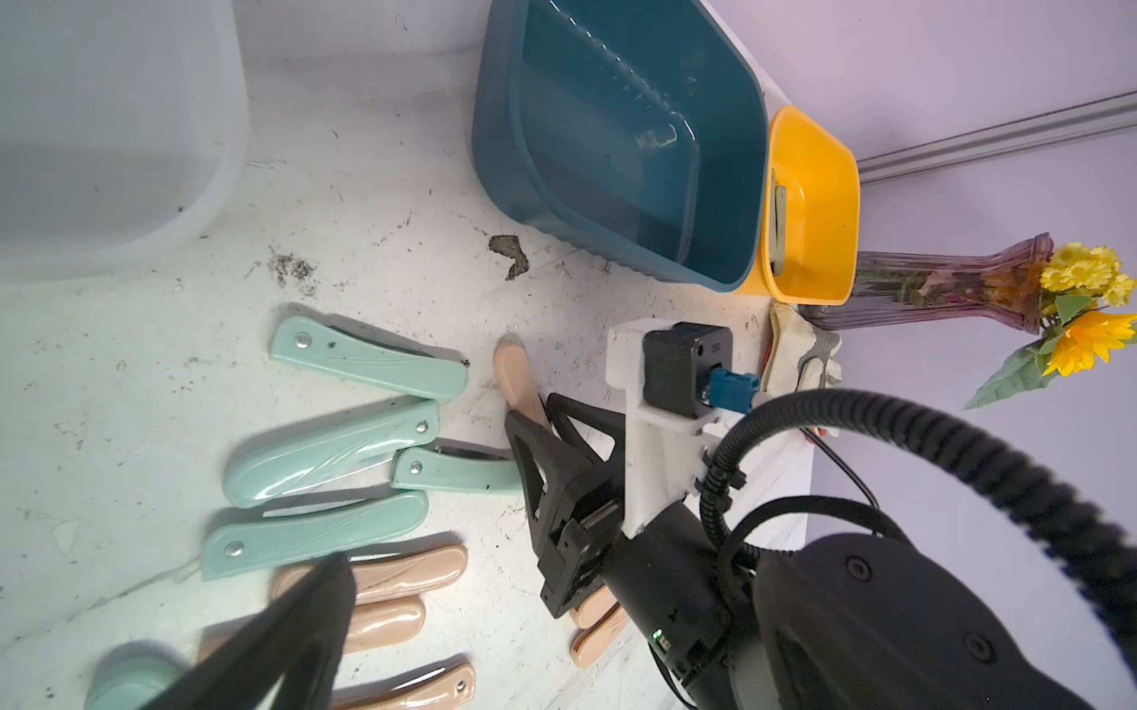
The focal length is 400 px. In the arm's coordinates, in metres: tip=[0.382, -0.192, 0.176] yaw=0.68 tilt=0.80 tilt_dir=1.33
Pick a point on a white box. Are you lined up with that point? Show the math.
White box: at (123, 123)
Spot straight below the gripper: (382, 449)
Offset right in the image ≈ -0.091 m
Offset up in the image ≈ 0.130 m
Image right, in the arm's axes = (cos(yaw), sin(yaw)) = (cos(0.68), sin(0.68)) = (0.778, 0.629)
Image up, in the arm's axes = (-sin(yaw), cos(yaw)) = (-0.629, 0.778)
Move = offset right · image right + offset up · image up = -0.091 · (0.778, 0.629) + 0.130 · (-0.629, 0.778) = (-0.153, 0.044) m
New position = tip + move = (0.382, -0.192) + (-0.153, 0.044) = (0.229, -0.148) m
Distance to move = √((-0.153)² + 0.044²) = 0.159 m
Lined up (within 0.02 m)? 0.159 ≥ 0.02, so no
